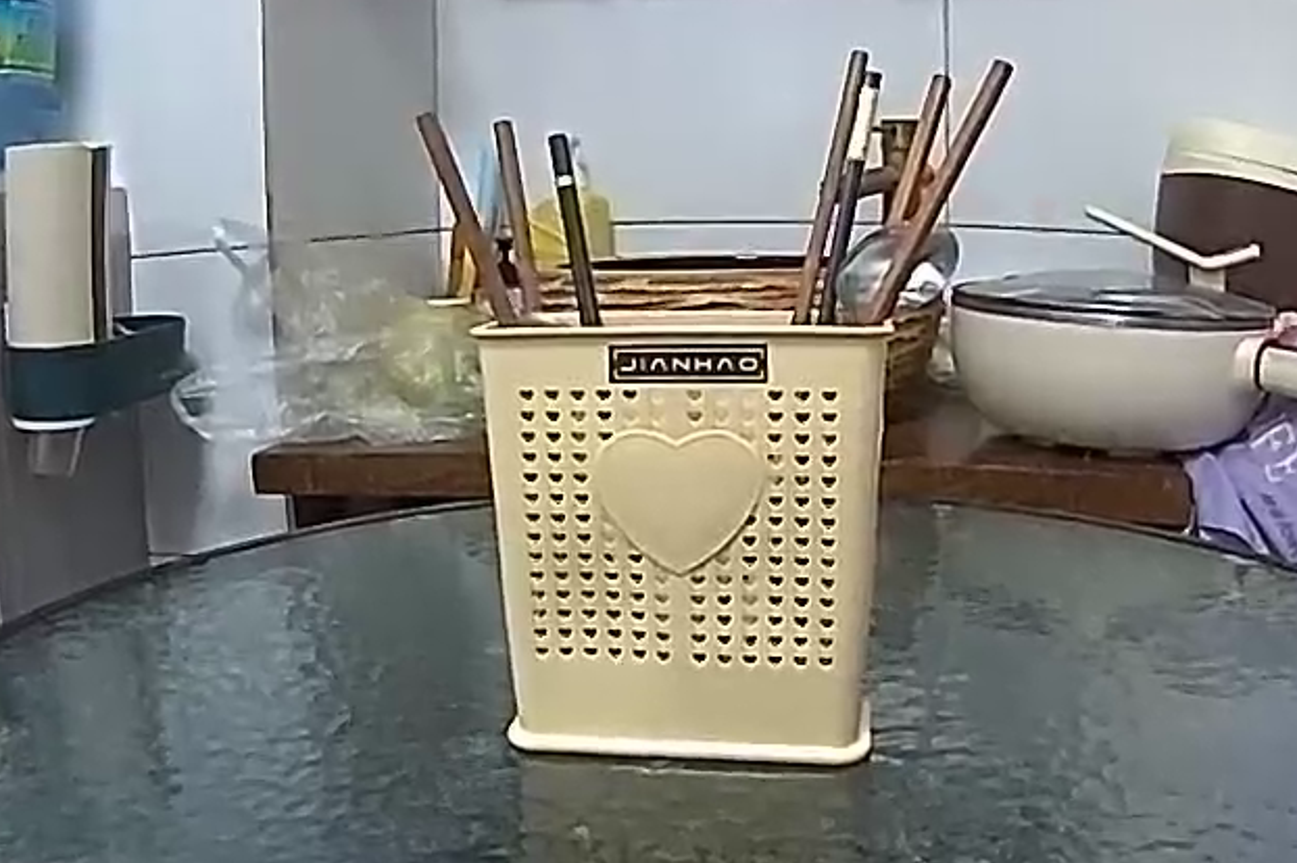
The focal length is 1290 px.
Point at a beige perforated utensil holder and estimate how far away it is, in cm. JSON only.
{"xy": [682, 474], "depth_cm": 43.3}
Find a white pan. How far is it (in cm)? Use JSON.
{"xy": [1087, 359], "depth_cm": 93.9}
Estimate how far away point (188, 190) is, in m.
1.105
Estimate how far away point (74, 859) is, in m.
0.393
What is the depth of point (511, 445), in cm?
44.0
